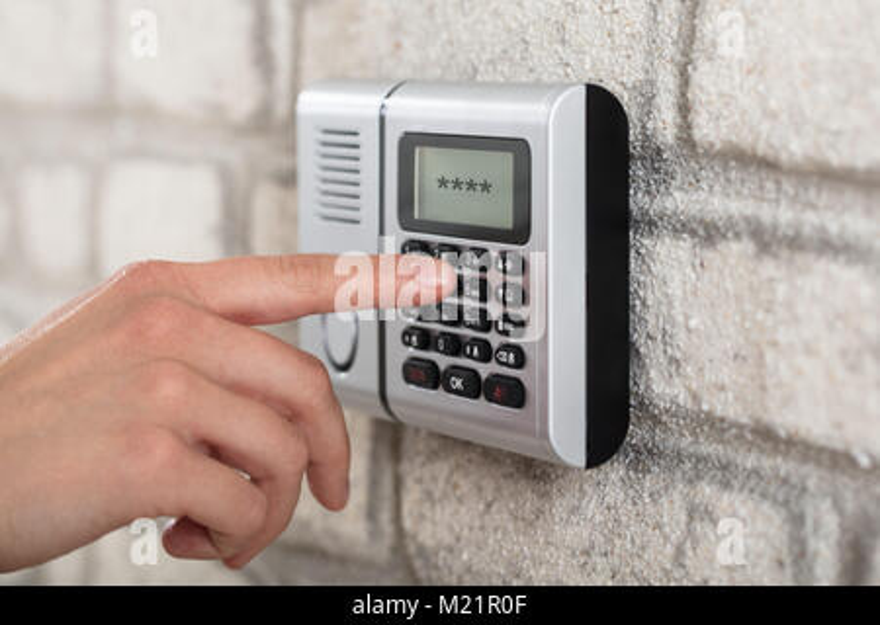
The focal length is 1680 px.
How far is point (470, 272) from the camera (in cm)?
52.7
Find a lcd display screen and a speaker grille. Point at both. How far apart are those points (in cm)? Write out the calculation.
Lcd display screen: at (464, 186), depth ≈ 53.1 cm
Speaker grille: at (339, 176), depth ≈ 57.7 cm
Offset in the image plane ≈ 4.3 cm
Depth offset = 57.7 - 53.1 = 4.6 cm
Straight-line distance = √(offset in the image plane² + depth offset²) = √(4.3² + 4.6²) = 6.3 cm
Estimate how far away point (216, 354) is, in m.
0.519
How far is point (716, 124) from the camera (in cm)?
50.7
